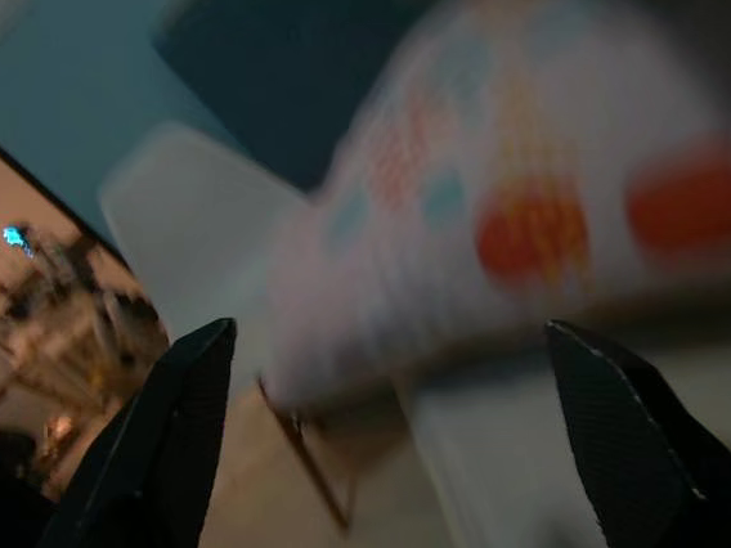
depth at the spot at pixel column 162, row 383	0.082 metres
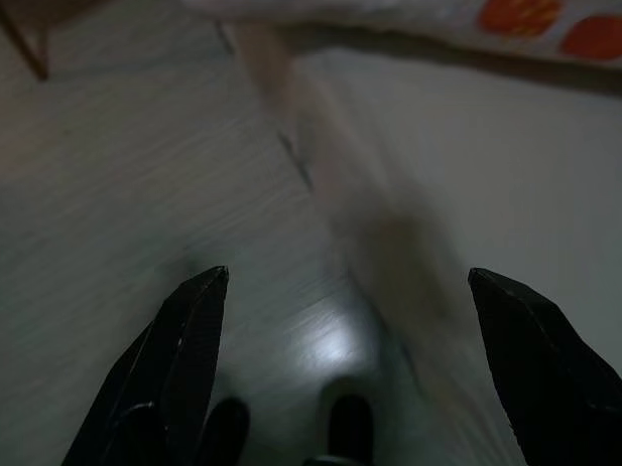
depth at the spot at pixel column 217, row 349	0.102 metres
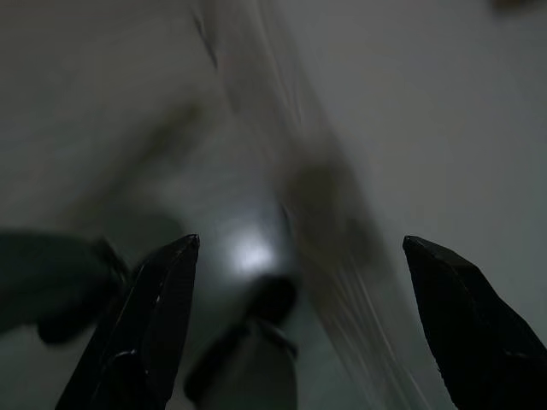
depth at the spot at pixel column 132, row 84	0.879 metres
